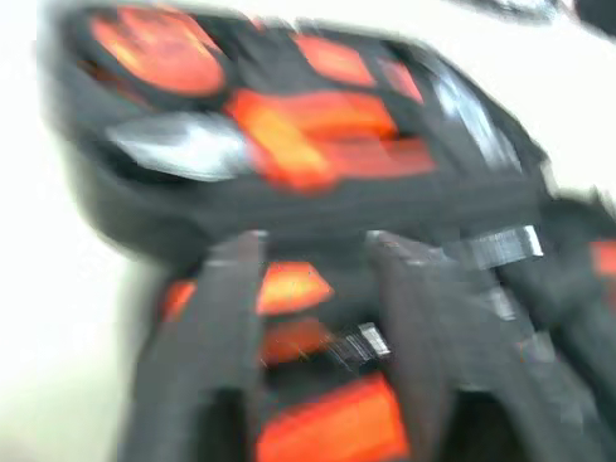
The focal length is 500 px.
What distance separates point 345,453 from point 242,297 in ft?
0.28

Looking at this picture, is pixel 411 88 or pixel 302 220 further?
pixel 411 88

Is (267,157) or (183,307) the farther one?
(267,157)

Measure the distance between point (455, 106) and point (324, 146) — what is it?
0.11 meters

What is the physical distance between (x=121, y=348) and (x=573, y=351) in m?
0.16

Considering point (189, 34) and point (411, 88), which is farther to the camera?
point (411, 88)

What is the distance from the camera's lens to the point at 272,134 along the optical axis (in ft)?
0.63

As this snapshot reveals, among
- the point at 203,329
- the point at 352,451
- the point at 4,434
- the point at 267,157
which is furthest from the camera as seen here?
the point at 267,157

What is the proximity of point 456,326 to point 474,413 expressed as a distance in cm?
1.2

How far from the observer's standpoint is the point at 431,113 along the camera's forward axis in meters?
0.26

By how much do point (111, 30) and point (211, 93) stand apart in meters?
0.05

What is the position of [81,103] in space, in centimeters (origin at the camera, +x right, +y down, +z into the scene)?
(-8.3, -4.7, 17.5)

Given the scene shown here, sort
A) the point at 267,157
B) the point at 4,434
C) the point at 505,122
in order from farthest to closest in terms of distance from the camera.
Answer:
the point at 505,122
the point at 267,157
the point at 4,434

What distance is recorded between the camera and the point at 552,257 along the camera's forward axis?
0.22m

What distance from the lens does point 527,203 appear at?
230 mm

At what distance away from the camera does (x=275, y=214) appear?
161 millimetres

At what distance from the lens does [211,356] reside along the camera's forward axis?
6.3 centimetres

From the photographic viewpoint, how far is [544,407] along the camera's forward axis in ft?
0.20

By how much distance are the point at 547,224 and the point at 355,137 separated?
0.10 metres

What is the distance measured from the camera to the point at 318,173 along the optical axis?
184 millimetres

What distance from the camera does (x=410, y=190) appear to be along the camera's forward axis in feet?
0.66

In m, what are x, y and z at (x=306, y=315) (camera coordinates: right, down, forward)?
(-0.001, 0.025, 0.145)

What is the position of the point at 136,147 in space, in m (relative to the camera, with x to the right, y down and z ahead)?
(-0.056, -0.027, 0.157)
